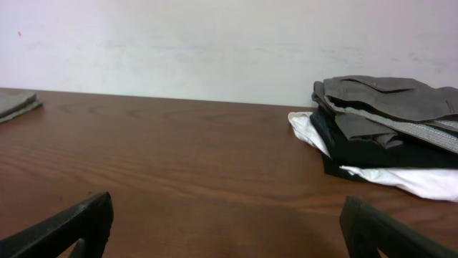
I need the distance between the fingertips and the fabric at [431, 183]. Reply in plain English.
The distance separating the fabric at [431, 183] from the fingertips is 14.2 inches.
